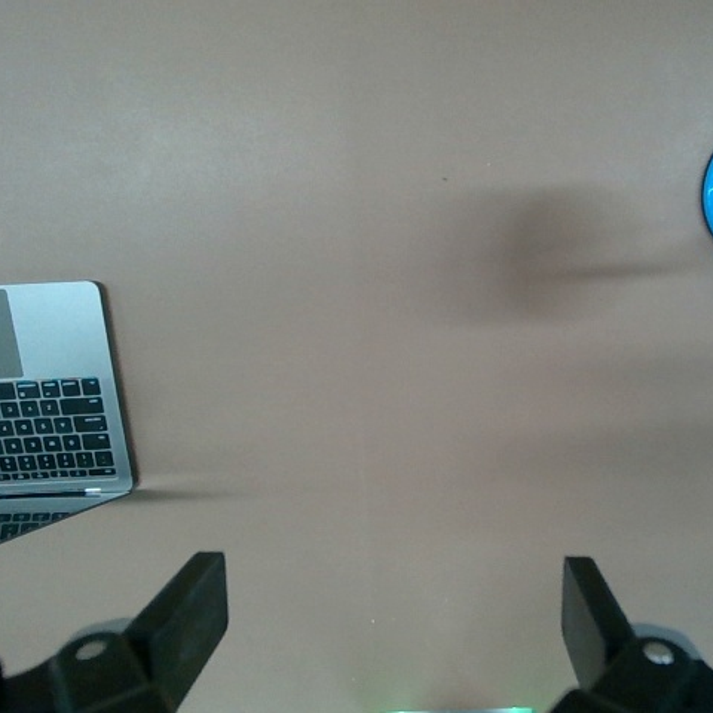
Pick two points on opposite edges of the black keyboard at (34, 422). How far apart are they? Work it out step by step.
Real span ~ 10.3 cm
Edges: (32, 381), (37, 481)
Apparent span = sqrt((37 - 32)**2 + (481 - 381)**2) = 100 px
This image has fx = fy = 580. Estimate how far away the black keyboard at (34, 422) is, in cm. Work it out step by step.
Depth = focal length * real span / apparent span = 580 * 10.3 / 100 = 59.7 cm
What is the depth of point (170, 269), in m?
0.539
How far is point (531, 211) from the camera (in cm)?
53.7
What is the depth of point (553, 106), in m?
0.519
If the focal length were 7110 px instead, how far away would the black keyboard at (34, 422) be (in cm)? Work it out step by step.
Depth = focal length * real span / apparent span = 7110 * 10.3 / 100 = 732.3 cm
